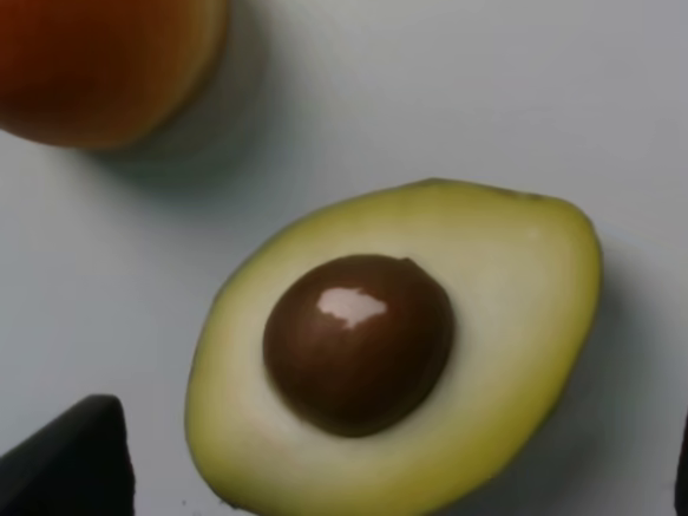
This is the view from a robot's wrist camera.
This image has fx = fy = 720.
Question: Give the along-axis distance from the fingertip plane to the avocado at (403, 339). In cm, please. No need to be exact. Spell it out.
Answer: Two centimetres.

